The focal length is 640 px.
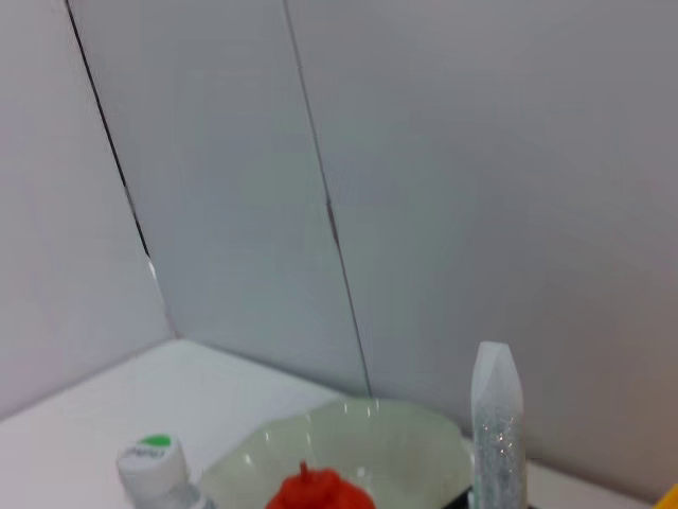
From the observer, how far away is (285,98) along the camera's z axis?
60.9 centimetres

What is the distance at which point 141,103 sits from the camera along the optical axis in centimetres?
79.1

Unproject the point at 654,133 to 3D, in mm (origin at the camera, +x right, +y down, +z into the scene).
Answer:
(185, -74, 390)

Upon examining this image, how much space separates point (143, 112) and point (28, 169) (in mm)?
165

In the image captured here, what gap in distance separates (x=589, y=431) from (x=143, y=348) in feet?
2.140

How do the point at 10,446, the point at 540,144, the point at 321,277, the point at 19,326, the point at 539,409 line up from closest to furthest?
1. the point at 540,144
2. the point at 539,409
3. the point at 321,277
4. the point at 10,446
5. the point at 19,326

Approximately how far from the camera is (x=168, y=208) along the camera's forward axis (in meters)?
0.842

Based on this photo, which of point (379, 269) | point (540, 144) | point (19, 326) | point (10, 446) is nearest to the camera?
point (540, 144)

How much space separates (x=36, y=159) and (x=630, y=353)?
0.721m

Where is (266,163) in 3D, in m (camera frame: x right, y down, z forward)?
(-0.083, -0.096, 0.666)

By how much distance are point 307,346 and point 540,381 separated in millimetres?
297

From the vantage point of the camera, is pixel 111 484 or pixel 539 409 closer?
pixel 539 409

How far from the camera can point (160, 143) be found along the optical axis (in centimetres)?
79.6

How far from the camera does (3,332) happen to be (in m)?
0.812

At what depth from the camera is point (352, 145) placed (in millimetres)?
571

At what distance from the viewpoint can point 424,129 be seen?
0.510 meters

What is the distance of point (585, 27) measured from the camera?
0.398 meters

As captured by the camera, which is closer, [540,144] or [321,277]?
[540,144]

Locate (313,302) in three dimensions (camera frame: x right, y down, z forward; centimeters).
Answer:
(-3.6, 5.1, 69.9)

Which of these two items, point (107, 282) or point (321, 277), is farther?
point (107, 282)

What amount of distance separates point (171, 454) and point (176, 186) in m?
0.538

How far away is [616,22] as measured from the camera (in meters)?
0.385
